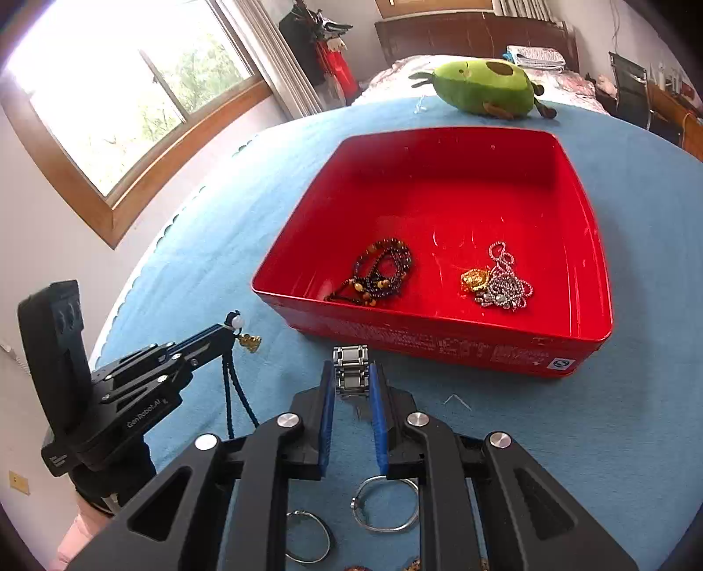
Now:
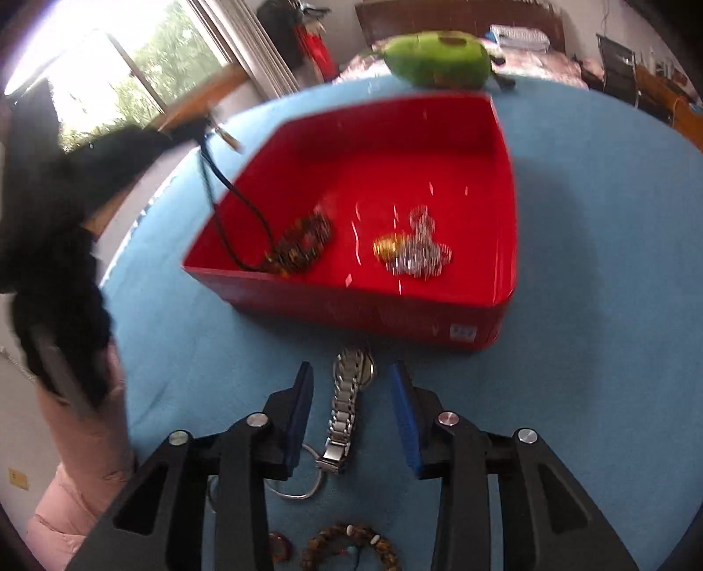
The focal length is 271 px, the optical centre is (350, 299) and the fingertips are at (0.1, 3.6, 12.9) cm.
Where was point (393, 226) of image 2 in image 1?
[473, 257]
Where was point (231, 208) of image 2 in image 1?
[299, 228]
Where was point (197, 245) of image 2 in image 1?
[266, 266]
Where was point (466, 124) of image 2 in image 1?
[531, 157]
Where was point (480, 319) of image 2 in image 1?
[578, 352]
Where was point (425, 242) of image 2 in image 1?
[509, 275]
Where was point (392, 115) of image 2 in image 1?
[462, 144]
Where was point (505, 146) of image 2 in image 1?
[580, 184]
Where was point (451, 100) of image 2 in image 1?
[516, 132]
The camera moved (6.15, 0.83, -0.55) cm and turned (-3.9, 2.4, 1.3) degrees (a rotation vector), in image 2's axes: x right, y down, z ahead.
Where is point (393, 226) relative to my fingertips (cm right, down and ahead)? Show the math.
Same point in image 1: (473, 257)
Lens distortion: too large to triangulate
Depth ≈ 22.4 cm
Right of the camera ≈ 3.7 cm
Down from the camera ≈ -6.2 cm
From the fingertips = (right, down, depth) - fingertips = (3.7, -6.2, 22.4) - (0.1, 3.6, 12.9) = (3.6, -9.8, 9.5) cm
If I closed now, would that point be between the fingertips? no
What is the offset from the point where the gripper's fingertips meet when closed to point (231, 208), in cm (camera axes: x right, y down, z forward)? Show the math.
Same point in image 1: (299, 228)
Lens distortion: too large to triangulate
Depth ≈ 24.3 cm
Right of the camera ≈ -12.0 cm
Down from the camera ≈ -9.2 cm
From the fingertips = (right, down, depth) - fingertips = (-12.0, -9.2, 24.3) - (0.1, 3.6, 12.9) = (-12.1, -12.8, 11.4) cm
If I closed now, would that point be between the fingertips? no
